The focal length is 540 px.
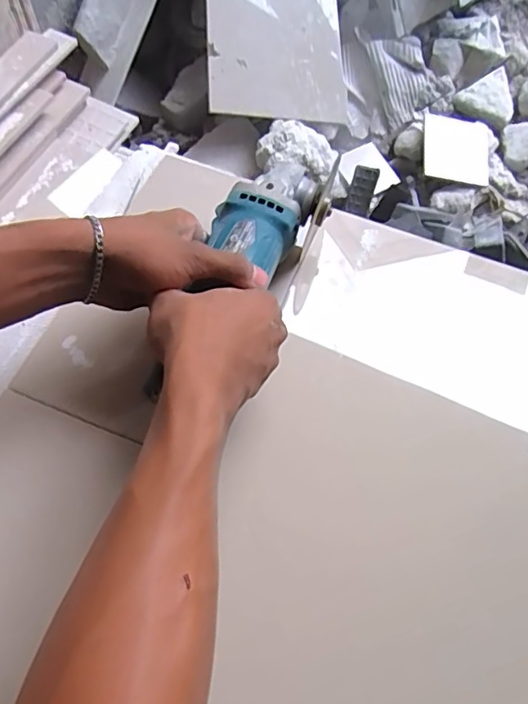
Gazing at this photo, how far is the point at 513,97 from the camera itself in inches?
31.92

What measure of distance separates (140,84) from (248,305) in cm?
63.6

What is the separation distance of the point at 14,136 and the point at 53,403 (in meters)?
0.34

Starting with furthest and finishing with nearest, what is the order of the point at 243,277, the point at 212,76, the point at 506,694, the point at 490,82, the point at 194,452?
1. the point at 490,82
2. the point at 212,76
3. the point at 506,694
4. the point at 243,277
5. the point at 194,452

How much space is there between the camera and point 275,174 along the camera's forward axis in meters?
0.47

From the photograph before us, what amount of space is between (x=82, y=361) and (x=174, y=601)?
26.5 cm

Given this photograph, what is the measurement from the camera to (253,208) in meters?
0.45

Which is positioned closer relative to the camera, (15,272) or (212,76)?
(15,272)

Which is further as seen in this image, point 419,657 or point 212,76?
point 212,76

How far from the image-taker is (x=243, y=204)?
44.8 cm

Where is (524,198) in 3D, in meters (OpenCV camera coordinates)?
(0.378, -0.222, 0.778)

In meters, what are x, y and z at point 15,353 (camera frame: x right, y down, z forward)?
(-0.217, 0.001, 0.468)

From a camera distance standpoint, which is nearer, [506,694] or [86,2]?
[506,694]

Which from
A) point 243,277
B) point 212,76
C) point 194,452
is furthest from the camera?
point 212,76

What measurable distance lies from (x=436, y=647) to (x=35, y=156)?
68.8 cm

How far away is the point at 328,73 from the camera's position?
29.04 inches

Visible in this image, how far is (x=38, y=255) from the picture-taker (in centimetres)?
34.4

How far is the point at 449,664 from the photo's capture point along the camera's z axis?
0.54m

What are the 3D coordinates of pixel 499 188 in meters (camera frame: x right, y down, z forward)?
(0.338, -0.235, 0.769)

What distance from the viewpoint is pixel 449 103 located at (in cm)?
80.3

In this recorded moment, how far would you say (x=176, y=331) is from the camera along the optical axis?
13.45 inches

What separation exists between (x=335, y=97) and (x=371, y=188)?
135 mm

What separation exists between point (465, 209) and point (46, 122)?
1.820ft
